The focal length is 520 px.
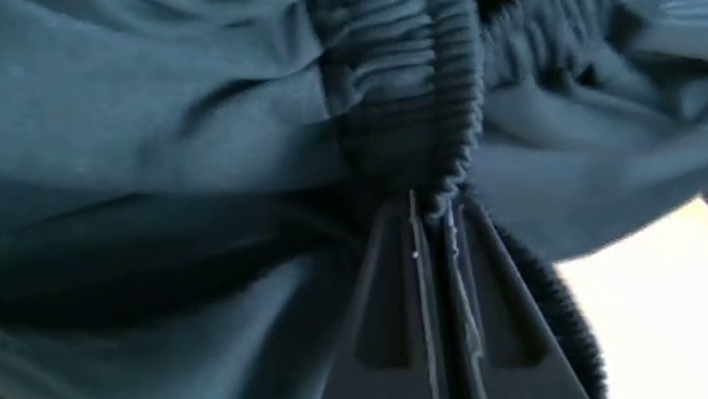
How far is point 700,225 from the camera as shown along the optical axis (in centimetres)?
134.8

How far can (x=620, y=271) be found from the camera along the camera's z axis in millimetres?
1273

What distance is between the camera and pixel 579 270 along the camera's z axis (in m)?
1.272

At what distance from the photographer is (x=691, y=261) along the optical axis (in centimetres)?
129.9

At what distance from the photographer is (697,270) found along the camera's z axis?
1289 millimetres
